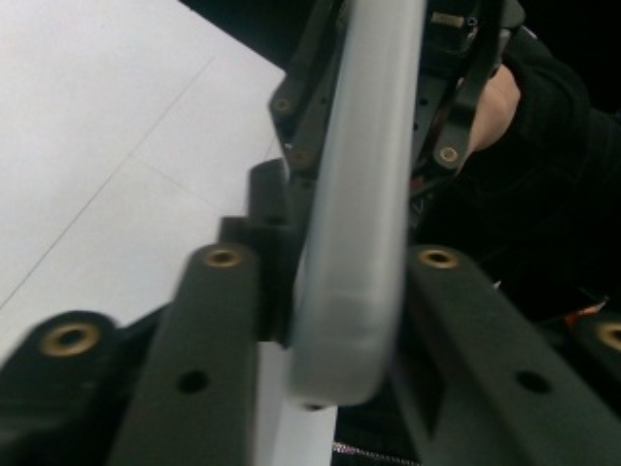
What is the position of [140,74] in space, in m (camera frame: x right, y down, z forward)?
(-0.146, -0.136, 0.350)

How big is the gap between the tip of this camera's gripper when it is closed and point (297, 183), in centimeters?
3.6

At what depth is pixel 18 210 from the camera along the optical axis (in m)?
0.228

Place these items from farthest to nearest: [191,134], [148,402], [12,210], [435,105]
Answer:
[191,134] → [12,210] → [435,105] → [148,402]

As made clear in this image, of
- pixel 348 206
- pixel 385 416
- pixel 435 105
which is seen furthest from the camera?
pixel 385 416

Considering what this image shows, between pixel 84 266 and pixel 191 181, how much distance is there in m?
0.110

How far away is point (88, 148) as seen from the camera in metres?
0.278

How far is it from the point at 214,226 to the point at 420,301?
248mm

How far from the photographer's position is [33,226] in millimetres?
227

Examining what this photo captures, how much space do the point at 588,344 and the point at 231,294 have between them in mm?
54

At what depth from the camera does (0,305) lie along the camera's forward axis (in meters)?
0.197

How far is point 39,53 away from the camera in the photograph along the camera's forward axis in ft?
0.984

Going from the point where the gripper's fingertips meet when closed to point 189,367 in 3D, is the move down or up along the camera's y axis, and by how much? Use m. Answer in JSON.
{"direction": "down", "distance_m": 0.022}

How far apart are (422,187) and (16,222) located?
0.710 ft

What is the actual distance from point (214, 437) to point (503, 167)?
27.8cm

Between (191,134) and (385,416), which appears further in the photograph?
(191,134)

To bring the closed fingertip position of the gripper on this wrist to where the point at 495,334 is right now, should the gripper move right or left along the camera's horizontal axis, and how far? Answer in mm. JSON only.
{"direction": "right", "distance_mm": 30}

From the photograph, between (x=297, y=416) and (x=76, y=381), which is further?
(x=297, y=416)

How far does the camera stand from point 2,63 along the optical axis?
27.7 cm

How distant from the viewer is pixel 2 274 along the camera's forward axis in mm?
205

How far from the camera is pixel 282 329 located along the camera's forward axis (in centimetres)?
8.9

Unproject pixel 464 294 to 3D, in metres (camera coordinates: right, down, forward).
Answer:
(0.025, 0.010, 0.072)

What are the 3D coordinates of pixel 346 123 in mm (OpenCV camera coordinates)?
(6, -20, 76)

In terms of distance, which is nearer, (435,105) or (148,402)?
(148,402)

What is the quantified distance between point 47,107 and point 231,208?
14.7cm

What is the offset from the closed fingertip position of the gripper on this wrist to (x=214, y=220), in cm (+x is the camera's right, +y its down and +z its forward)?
(-6.8, -0.5, 20.0)

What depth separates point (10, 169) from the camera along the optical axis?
0.780 feet
